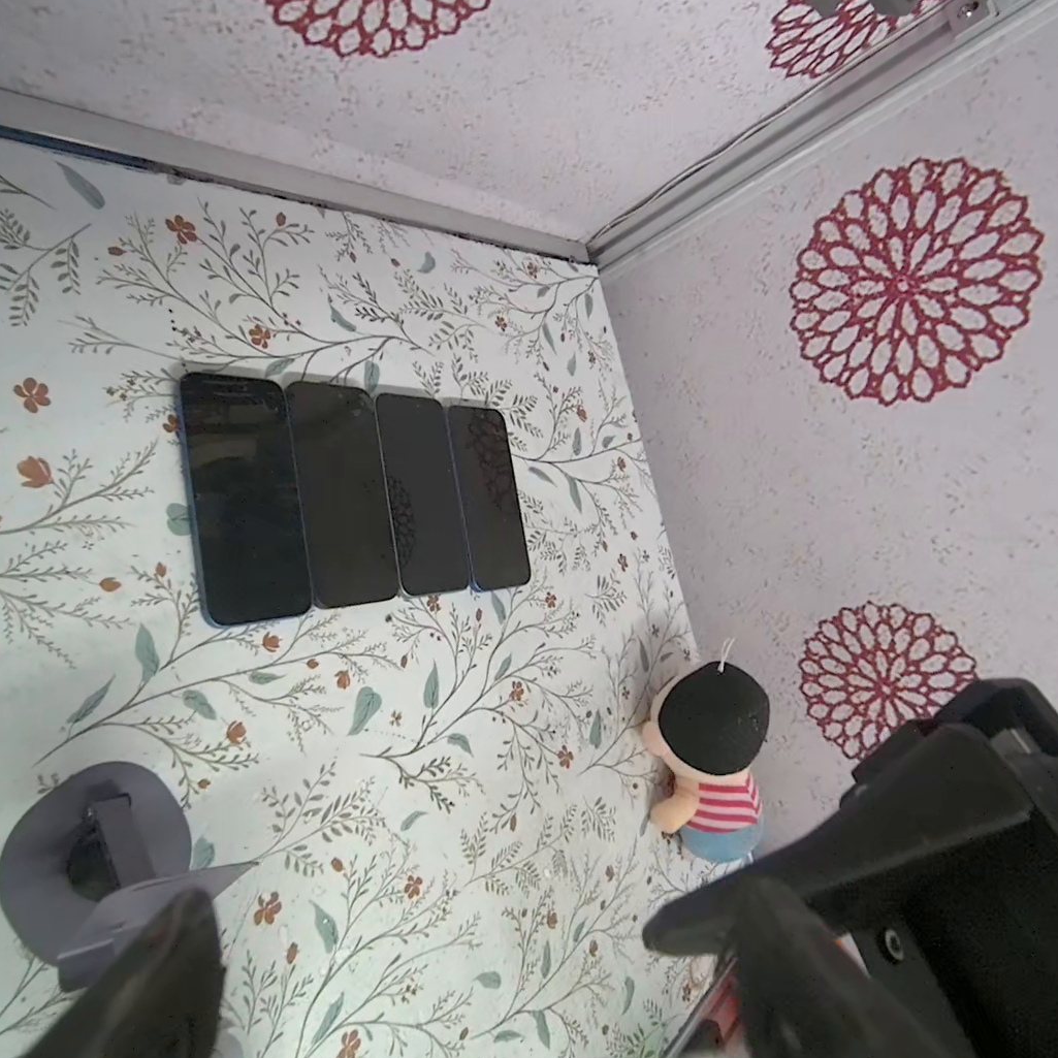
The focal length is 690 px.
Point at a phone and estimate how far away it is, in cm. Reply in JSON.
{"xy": [245, 512], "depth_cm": 42.8}
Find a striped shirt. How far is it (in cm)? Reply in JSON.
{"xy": [726, 812], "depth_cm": 64.2}
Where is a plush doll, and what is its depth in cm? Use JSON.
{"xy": [705, 727], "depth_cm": 64.1}
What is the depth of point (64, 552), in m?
0.362
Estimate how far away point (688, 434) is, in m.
0.829
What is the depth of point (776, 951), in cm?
8.2
